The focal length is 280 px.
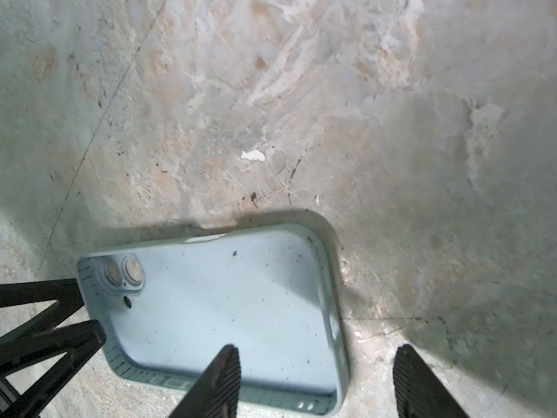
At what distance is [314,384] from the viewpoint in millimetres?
125

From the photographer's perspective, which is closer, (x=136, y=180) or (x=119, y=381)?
(x=136, y=180)

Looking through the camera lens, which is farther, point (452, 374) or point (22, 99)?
point (22, 99)

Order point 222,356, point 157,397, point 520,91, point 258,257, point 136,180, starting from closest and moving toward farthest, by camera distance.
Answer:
point 520,91 < point 222,356 < point 258,257 < point 136,180 < point 157,397

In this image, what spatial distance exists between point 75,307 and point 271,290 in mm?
140

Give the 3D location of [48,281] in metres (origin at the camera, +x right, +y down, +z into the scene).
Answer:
(-0.130, 0.039, 0.184)

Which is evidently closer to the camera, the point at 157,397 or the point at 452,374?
the point at 452,374

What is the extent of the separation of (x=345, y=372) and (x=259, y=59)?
4.72 inches

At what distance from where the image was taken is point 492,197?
0.257 feet

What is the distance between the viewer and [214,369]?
0.283 feet

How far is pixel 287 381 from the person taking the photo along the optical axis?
13.2 centimetres

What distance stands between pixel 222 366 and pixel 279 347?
45 mm

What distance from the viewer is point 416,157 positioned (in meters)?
0.087

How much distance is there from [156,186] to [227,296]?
6.1cm

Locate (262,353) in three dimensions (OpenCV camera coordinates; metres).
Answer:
(-0.006, 0.062, 0.136)

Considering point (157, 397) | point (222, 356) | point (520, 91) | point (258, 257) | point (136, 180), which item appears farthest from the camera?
point (157, 397)

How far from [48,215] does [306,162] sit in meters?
0.186

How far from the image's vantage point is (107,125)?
0.520 feet

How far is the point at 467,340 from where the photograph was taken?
0.090 meters

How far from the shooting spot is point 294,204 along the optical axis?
0.113 metres

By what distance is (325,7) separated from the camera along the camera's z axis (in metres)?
0.092

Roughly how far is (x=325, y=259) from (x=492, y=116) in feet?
0.231

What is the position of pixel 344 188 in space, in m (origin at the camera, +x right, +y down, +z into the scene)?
(0.025, -0.007, 0.101)
